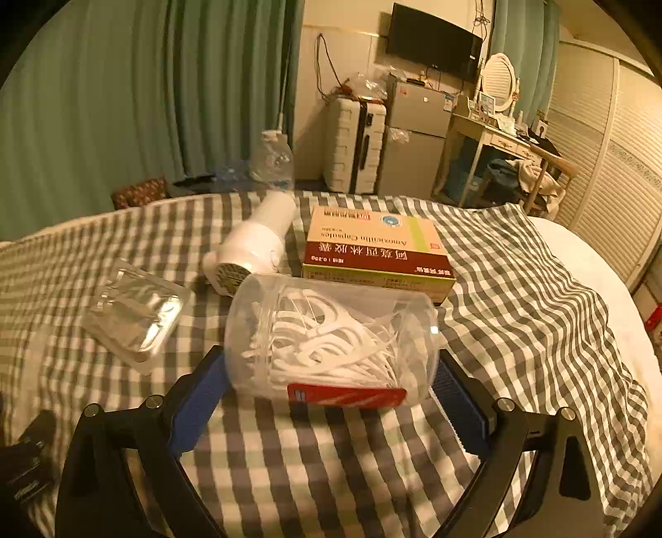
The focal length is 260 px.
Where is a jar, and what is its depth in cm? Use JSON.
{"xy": [331, 339], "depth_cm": 10.0}
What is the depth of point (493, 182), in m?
1.298
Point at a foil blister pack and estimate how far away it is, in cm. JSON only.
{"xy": [136, 314], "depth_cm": 13.9}
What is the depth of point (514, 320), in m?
0.167
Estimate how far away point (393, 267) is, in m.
0.160
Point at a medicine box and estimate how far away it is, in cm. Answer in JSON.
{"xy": [376, 252], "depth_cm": 16.8}
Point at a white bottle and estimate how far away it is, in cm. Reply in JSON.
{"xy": [256, 244], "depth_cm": 15.5}
